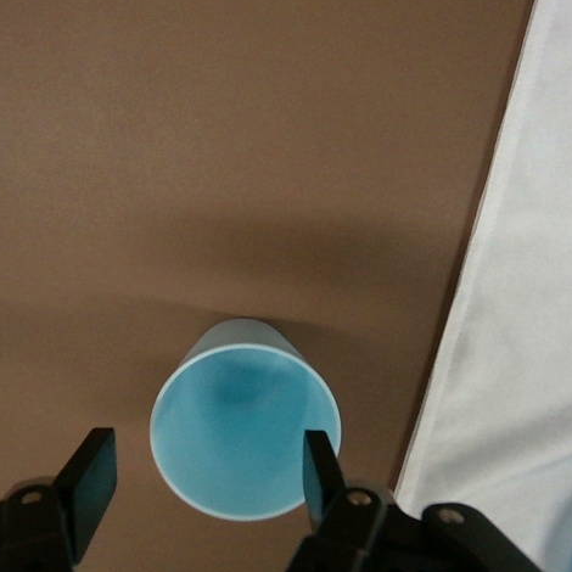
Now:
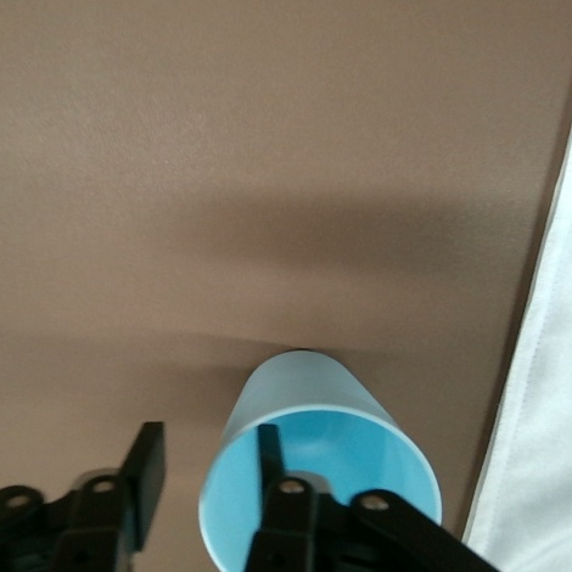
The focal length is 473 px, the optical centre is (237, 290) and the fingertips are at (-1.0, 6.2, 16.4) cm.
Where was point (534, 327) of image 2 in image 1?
[459, 315]
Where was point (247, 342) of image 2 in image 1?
[198, 311]
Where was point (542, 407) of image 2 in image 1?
[462, 381]
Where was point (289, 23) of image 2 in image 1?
[274, 51]
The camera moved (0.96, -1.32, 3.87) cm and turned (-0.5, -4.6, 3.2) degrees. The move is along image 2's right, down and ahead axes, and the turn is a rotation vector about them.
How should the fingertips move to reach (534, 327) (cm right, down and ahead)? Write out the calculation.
Same point in image 1: (459, 315)
Lens distortion: small
With the camera's turn undone = (459, 315) rotated by (0.5, 4.6, -3.2) degrees = (508, 298)
Parallax in y = 298 - 327 = -29 px
Pixels from centre = 298 - 290 = 8 px
Depth = (focal length · move down - pixels from centre · move ahead) / parallax = (473 · (-1.32) - 8 · 3.87) / (-29) = (-624.36 - 30.96) / (-29) = -655.32 / (-29) = 22.6 cm
Right of the camera ≈ 14.4 cm
Down from the camera ≈ 1.8 cm
Offset = (right, down, depth) - fingertips = (14.4, 1.8, 22.6) - (-1.0, 6.2, 16.4) = (15.4, -4.4, 6.2) cm
Between the fingers? no
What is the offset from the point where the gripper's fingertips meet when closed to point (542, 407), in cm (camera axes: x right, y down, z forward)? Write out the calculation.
Same point in image 1: (462, 381)
Lens distortion: small
With the camera's turn undone = (462, 381) rotated by (0.5, 4.6, -3.2) degrees = (515, 366)
Parallax in y = 366 - 407 = -41 px
Pixels from centre = 366 - 290 = 76 px
Depth = (focal length · move down - pixels from centre · move ahead) / parallax = (473 · (-1.32) - 76 · 3.87) / (-41) = (-624.36 - 294.12) / (-41) = -918.48 / (-41) = 22.4 cm
Right of the camera ≈ 14.6 cm
Down from the camera ≈ 5.6 cm
Offset = (right, down, depth) - fingertips = (14.6, 5.6, 22.4) - (-1.0, 6.2, 16.4) = (15.6, -0.6, 6.0) cm
Between the fingers? no
